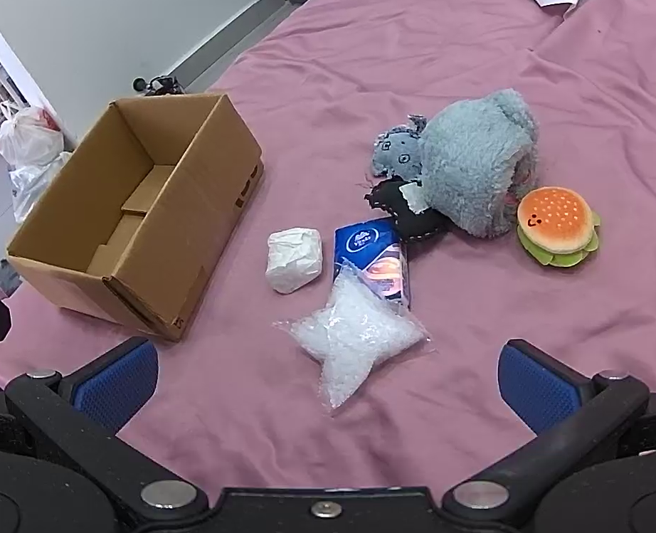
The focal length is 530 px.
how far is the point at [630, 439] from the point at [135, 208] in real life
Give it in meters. ~0.52 m.
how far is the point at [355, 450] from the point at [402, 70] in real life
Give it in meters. ~0.39 m.
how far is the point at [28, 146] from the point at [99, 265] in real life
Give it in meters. ~1.09 m.
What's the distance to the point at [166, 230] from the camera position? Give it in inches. ~15 in.
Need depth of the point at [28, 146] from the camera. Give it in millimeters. ~1319 mm.
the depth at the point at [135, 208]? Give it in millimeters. ~520 mm.
